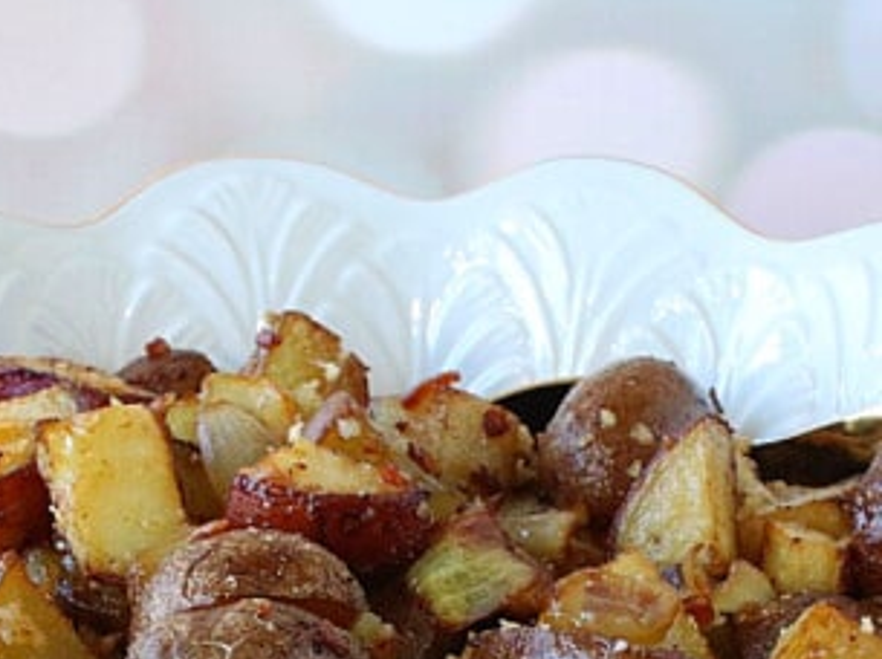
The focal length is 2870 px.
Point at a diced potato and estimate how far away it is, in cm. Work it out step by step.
Pixel: (334, 504)
Edge pixels: (235, 478), (432, 530)
Apparent size = sqrt((432 - 235)^2 + (530 - 478)^2) = 204 px
Real size: about 3.5 cm
Distance from the camera = focal length * real size / apparent size = 2870 * 3.5 / 204 = 49.2 cm
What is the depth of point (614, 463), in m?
0.550
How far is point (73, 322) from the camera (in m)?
0.658
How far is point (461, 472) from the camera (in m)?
0.573
